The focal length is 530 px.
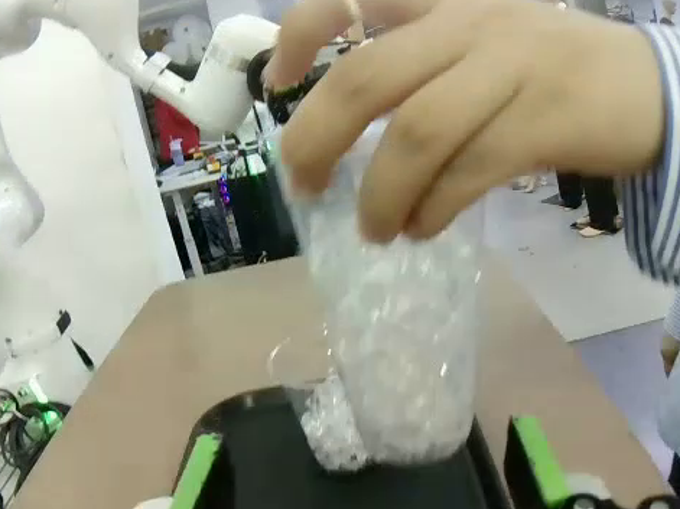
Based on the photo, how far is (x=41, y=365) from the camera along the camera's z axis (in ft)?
2.44

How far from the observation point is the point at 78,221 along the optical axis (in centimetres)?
176.5

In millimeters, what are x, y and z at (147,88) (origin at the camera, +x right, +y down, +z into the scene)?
(-277, -244, 708)

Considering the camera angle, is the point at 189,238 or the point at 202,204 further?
the point at 202,204

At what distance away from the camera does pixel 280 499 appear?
0.38m

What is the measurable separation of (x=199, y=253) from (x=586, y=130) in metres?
3.55

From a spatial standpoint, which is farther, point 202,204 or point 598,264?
point 202,204

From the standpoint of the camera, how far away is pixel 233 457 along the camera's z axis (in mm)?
439

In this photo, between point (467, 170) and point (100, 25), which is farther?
point (100, 25)

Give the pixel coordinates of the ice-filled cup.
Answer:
(394, 329)

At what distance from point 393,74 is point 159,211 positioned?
6.535ft

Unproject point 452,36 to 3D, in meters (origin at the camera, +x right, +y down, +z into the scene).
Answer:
(0.034, -0.066, 0.148)

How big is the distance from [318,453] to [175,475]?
0.14m

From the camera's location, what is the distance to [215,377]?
1.936 feet

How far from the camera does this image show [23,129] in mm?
1618

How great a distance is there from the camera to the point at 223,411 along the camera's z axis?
19.80 inches

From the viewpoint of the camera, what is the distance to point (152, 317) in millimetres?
813

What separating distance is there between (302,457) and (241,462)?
5.6 centimetres
